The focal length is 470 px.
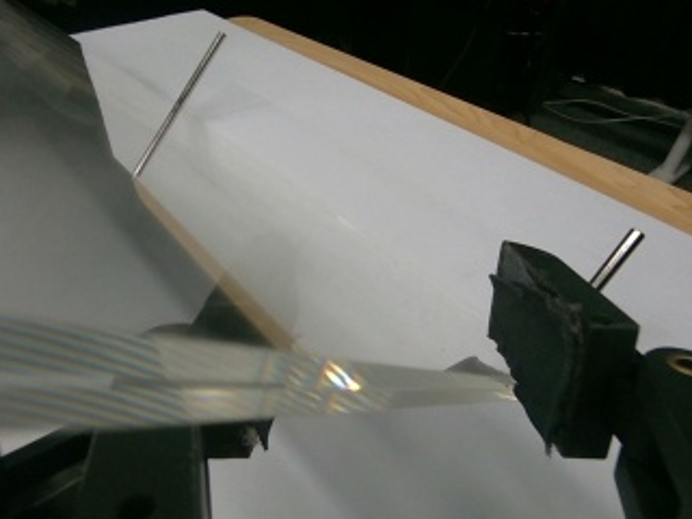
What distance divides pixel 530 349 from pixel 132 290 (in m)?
0.200

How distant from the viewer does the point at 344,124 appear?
364 millimetres

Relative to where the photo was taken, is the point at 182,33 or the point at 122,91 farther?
the point at 182,33

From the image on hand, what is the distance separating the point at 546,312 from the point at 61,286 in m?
0.230

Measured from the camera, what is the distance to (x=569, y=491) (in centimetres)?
16.4

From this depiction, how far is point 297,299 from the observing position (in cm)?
22.9

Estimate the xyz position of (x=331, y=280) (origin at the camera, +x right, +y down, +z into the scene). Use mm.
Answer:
(-7, 10, 239)

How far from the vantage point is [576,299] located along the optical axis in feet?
0.256

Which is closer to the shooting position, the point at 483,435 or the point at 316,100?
the point at 483,435

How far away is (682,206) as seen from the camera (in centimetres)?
32.8

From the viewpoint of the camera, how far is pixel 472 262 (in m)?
0.250

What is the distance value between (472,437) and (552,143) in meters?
0.292

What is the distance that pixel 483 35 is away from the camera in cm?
149.3

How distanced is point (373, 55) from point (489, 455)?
5.132ft

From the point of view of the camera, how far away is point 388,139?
34.8cm

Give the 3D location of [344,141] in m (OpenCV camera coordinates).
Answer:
(-0.001, -0.087, 0.345)

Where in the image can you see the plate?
(210,379)

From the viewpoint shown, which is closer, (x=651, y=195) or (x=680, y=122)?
(x=651, y=195)
